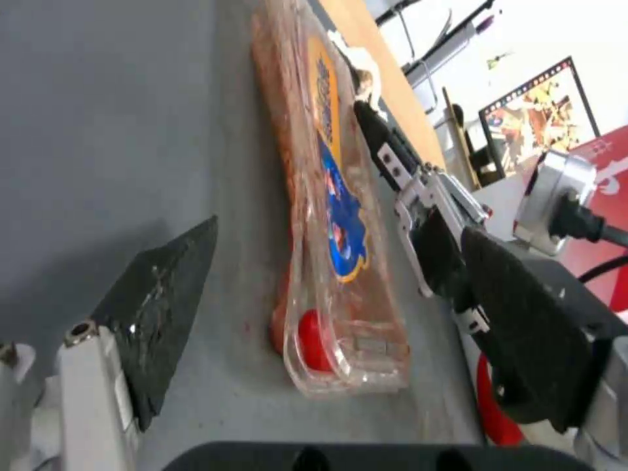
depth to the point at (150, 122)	13.6 cm.
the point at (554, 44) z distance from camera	319.1 cm.
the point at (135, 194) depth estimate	12.2 cm.
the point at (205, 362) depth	12.5 cm.
